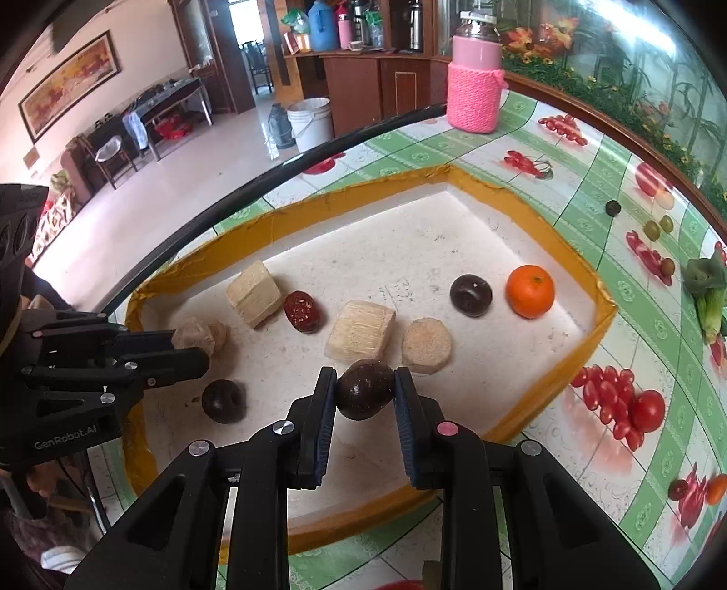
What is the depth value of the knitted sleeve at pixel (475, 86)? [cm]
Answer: 25.7 cm
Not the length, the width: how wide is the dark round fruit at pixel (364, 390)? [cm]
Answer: 2.9 cm
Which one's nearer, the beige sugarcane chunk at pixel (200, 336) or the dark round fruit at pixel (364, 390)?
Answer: the dark round fruit
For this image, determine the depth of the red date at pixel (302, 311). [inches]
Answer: 6.6 in
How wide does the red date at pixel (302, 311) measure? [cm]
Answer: 2.1 cm
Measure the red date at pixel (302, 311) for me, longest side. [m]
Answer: 0.029 m
